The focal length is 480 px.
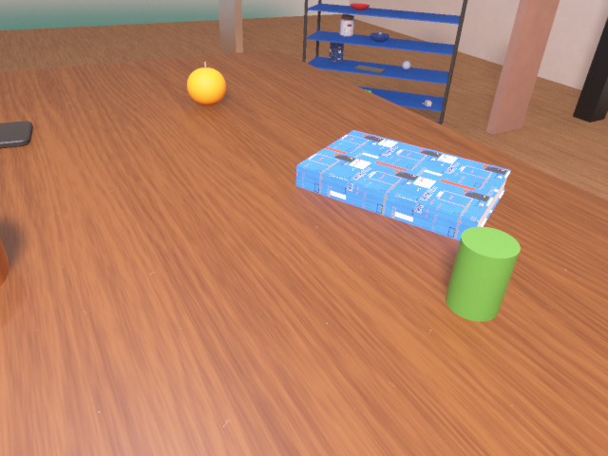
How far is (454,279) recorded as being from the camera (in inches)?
14.06

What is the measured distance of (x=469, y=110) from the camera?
2746mm

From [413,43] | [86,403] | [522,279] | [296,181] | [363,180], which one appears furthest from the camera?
[413,43]

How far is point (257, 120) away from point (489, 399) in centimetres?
52.1

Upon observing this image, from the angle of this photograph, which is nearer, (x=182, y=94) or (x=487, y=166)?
(x=487, y=166)

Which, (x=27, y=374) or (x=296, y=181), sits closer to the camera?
(x=27, y=374)

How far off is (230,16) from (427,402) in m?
1.97

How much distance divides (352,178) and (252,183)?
115mm

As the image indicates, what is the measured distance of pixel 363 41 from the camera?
7.596 feet

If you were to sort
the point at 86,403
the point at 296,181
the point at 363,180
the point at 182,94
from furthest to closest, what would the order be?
1. the point at 182,94
2. the point at 296,181
3. the point at 363,180
4. the point at 86,403

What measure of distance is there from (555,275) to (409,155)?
0.21 meters

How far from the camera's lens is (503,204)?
1.688ft

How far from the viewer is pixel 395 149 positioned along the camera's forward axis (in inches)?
22.28

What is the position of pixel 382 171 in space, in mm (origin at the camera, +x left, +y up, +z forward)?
(-85, 61, 513)

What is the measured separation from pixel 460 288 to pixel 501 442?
112mm

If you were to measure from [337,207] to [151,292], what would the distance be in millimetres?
210

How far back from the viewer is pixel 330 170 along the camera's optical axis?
1.673ft

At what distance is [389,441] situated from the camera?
10.66 inches

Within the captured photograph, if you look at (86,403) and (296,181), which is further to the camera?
(296,181)

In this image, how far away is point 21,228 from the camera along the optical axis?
0.44 m

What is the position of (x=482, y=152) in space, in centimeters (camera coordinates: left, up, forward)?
(-23.8, 10.1, 63.6)

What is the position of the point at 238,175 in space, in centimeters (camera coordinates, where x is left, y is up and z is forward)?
(7.5, 6.1, 54.9)

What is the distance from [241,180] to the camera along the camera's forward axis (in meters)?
0.54
